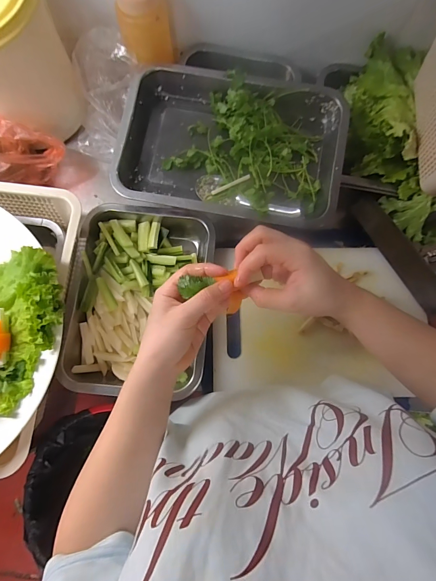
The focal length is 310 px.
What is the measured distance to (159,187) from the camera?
46.5 centimetres

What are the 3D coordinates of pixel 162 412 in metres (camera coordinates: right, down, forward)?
(-0.055, 0.120, 0.310)

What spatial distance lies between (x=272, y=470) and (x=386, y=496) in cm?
8.0

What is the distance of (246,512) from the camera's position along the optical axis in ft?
0.65

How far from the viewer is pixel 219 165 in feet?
1.50

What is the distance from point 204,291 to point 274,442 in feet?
0.48

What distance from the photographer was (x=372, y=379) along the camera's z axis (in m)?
0.43

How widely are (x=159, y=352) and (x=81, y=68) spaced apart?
45.8 centimetres

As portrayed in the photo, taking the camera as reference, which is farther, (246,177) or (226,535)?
(246,177)

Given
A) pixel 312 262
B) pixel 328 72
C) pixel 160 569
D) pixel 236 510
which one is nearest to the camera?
pixel 160 569

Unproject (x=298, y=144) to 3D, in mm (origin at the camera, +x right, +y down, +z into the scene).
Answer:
(118, -214, 459)

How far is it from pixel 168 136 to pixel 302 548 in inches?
19.71

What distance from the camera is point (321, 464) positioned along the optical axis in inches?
8.95

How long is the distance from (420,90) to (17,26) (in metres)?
0.53

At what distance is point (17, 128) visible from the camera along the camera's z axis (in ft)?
1.44

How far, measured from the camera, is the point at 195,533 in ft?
0.61

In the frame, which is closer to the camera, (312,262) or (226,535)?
(226,535)

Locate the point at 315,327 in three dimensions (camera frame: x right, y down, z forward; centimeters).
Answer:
(14.1, 5.3, 45.1)

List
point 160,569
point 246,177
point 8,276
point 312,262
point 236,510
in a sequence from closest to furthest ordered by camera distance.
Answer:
point 160,569
point 236,510
point 312,262
point 8,276
point 246,177

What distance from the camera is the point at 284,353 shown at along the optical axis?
44.8 cm

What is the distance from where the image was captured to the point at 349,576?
161 mm

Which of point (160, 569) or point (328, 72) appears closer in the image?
point (160, 569)

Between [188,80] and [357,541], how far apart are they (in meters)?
0.55
